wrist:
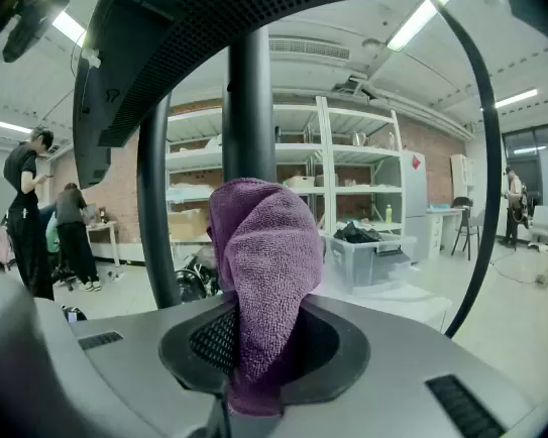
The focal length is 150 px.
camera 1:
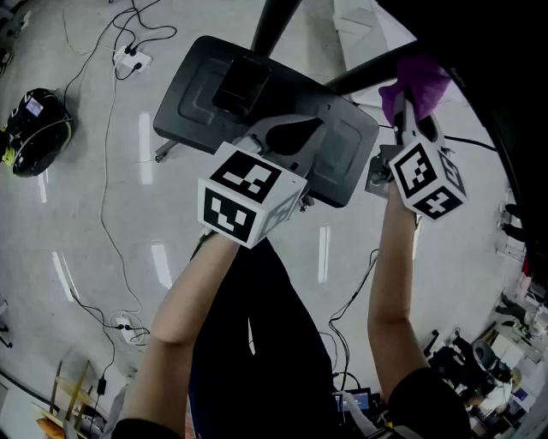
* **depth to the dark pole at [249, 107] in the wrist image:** 12cm.
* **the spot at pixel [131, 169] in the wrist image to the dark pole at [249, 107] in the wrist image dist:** 298cm.
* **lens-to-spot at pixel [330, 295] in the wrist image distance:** 79cm.
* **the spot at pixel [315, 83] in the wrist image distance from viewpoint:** 168cm.
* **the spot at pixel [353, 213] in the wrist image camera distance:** 211cm.
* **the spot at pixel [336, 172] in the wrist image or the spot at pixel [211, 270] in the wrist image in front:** The spot at pixel [211, 270] in the wrist image.
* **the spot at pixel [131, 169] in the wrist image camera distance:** 187cm.
